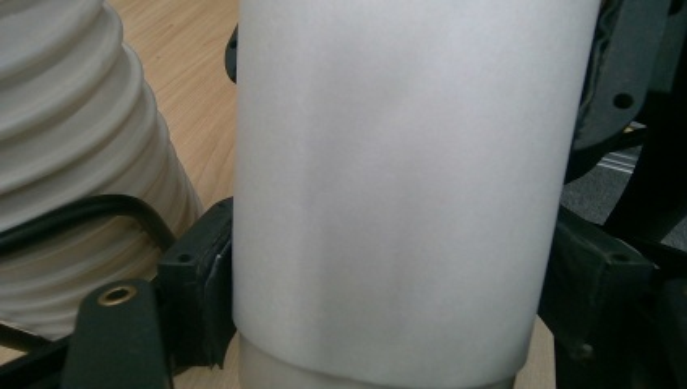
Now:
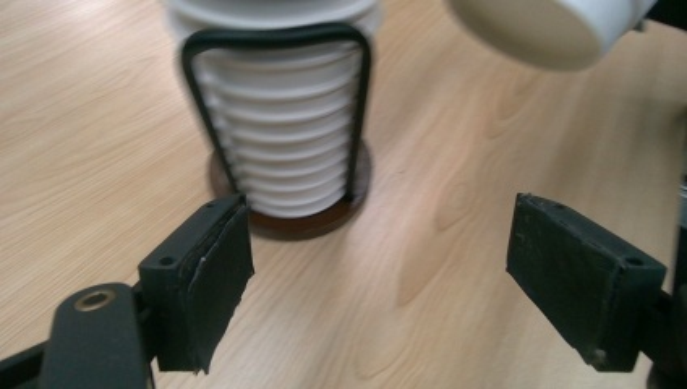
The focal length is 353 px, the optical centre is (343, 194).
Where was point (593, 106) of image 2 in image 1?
hidden
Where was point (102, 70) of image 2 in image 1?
out of view
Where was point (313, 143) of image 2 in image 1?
hidden
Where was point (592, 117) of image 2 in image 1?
hidden
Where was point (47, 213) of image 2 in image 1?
out of view
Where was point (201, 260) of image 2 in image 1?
on the gripper
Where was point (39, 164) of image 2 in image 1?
out of view
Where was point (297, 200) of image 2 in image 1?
hidden
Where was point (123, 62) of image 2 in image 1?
out of view
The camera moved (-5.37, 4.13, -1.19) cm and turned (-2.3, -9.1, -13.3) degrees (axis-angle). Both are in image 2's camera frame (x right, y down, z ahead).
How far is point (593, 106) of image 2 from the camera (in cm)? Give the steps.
Match in image 1: hidden, so can't triangulate
Depth ≈ 30.0 cm
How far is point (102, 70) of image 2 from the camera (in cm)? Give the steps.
Match in image 1: out of view, so can't triangulate
Depth ≈ 28.9 cm
